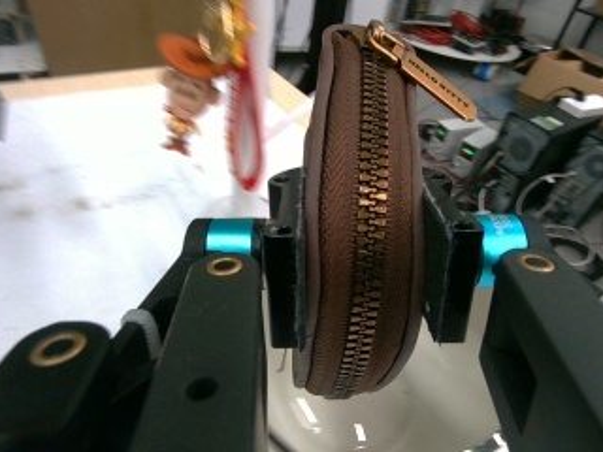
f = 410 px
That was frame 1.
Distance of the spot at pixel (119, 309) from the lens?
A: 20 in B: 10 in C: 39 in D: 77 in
B

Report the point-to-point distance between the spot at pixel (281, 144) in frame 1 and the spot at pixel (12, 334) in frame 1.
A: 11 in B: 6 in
A

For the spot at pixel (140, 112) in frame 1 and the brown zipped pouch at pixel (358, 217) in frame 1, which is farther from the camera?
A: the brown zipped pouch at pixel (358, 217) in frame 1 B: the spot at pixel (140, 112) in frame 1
B

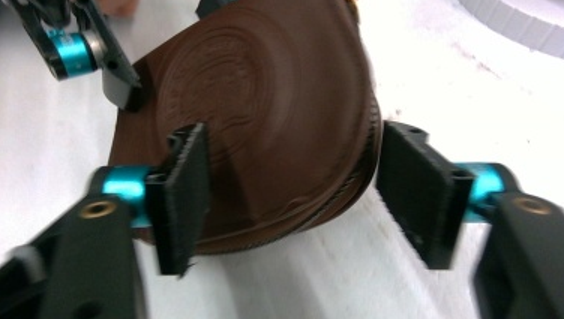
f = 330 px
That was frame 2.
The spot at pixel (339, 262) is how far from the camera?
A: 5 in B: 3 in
A

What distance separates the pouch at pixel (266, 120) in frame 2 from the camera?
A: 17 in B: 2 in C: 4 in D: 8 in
C

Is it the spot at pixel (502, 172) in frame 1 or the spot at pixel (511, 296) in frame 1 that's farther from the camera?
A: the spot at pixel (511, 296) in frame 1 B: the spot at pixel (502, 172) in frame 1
B

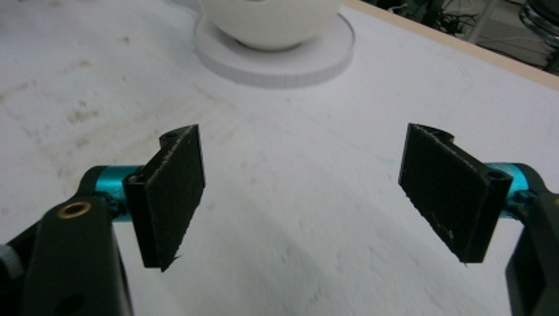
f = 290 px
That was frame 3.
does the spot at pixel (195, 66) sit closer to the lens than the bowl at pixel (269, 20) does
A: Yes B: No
B

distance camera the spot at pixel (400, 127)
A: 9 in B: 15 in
A

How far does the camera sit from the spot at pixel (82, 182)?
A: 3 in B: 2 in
A

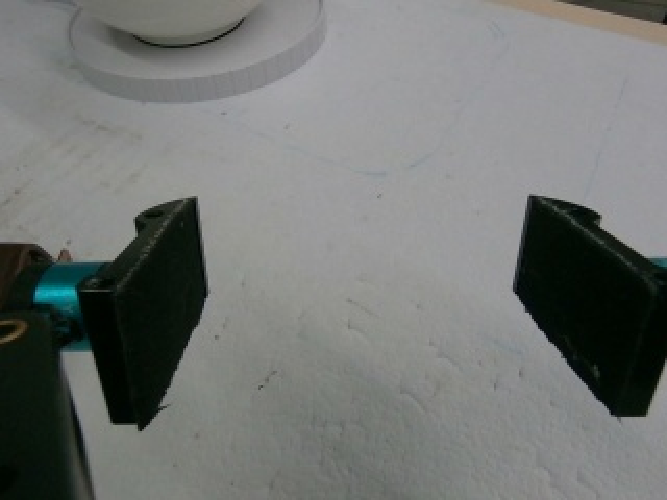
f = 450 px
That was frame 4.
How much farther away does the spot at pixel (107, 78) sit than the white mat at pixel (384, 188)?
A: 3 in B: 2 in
B

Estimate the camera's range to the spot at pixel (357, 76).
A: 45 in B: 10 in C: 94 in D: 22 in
B

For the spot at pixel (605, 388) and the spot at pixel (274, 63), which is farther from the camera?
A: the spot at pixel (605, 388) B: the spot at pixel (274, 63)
B

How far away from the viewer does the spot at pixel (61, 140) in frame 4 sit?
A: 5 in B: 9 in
B

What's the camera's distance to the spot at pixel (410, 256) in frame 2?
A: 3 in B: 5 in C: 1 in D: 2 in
B

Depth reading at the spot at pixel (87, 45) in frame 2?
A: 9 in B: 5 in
B

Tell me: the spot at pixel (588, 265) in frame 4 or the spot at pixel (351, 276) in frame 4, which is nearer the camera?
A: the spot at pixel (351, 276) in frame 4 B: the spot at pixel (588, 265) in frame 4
B

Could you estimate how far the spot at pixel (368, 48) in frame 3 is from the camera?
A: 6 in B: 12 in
B

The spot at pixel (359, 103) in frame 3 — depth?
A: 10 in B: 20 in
A

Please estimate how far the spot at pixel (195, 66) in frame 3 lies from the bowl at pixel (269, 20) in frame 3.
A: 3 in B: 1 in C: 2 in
A

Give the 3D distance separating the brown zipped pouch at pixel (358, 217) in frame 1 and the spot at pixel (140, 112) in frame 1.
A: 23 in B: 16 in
B

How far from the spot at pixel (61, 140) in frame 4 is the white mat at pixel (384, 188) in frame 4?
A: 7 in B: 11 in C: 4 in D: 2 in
A

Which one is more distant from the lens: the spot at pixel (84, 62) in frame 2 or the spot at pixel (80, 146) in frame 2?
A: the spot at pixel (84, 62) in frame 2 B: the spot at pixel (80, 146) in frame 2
B

